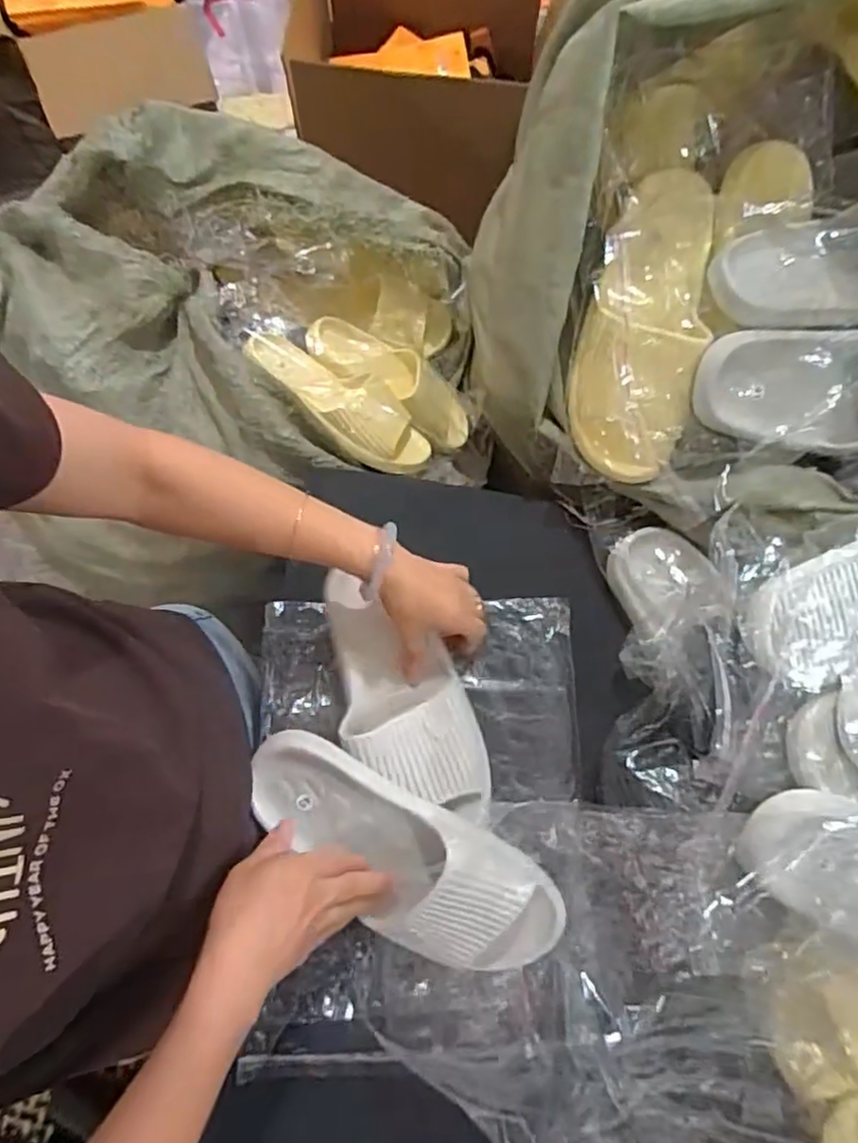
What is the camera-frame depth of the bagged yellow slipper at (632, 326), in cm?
54.9
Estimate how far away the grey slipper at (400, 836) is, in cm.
50.8
